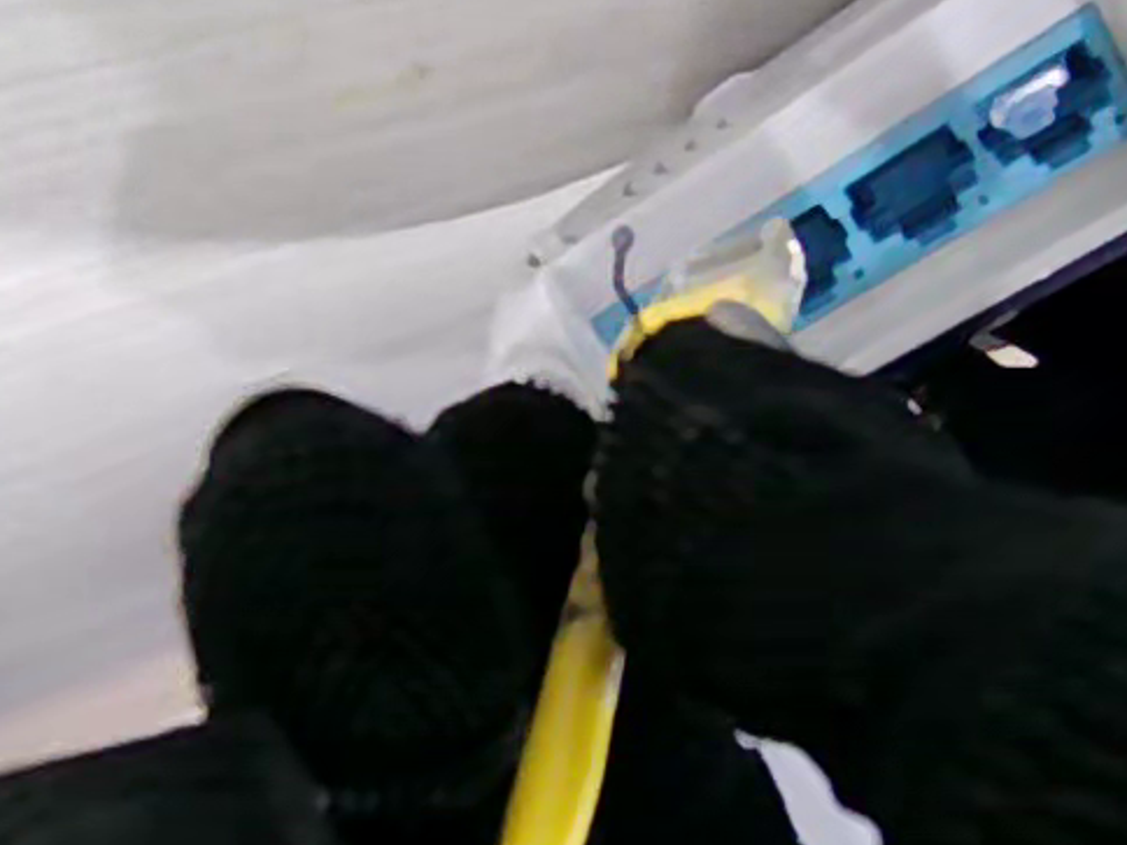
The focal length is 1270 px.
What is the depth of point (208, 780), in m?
0.074
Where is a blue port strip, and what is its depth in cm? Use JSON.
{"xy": [1044, 108], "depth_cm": 13.2}
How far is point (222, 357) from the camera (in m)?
0.242
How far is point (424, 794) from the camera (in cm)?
9.4
